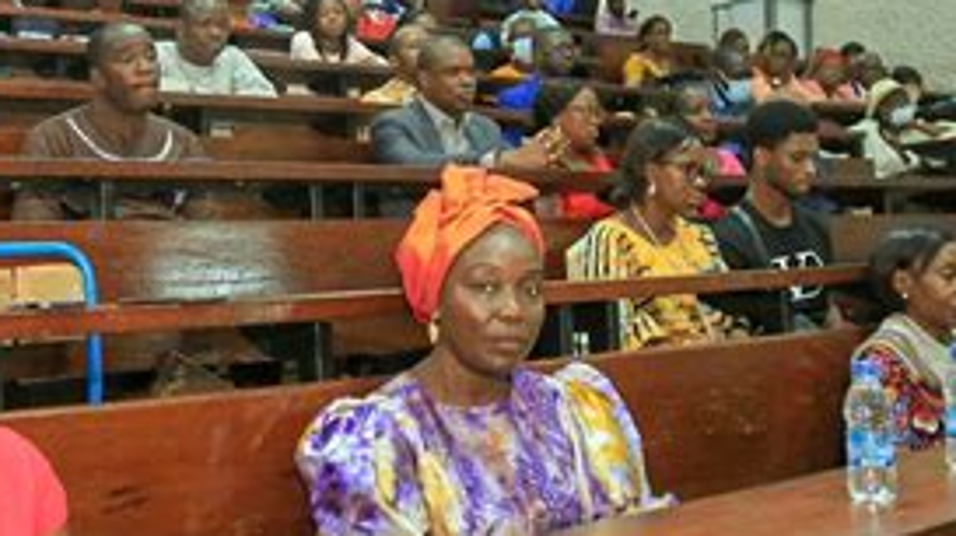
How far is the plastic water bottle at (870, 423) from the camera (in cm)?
159.9
